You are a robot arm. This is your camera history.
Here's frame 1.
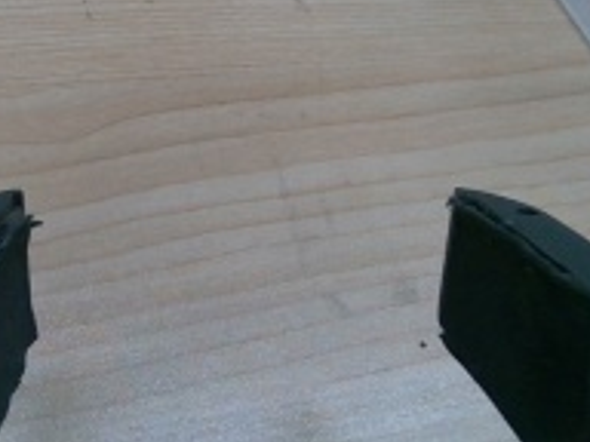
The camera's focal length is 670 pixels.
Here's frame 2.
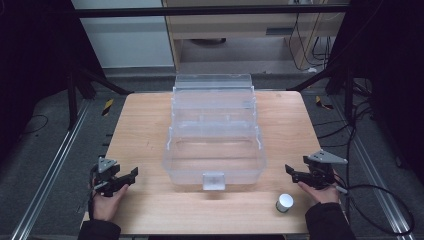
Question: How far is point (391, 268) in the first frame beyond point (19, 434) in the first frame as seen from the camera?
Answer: From the camera, point (391, 268) in the first frame is more distant than point (19, 434) in the first frame by 3.8 centimeters.

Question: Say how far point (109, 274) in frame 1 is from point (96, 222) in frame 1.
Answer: Measured point to point, point (109, 274) in frame 1 and point (96, 222) in frame 1 are 1.3 centimeters apart.

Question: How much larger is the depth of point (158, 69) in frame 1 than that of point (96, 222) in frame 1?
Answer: The front-to-back separation from point (96, 222) in frame 1 back to point (158, 69) in frame 1 is 2.8 centimeters.

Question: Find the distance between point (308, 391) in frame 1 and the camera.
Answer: Judging by eye, point (308, 391) in frame 1 is 13.2 centimeters from the camera.

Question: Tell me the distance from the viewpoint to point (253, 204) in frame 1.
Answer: In camera coordinates, point (253, 204) in frame 1 has a depth of 15.3 centimeters.

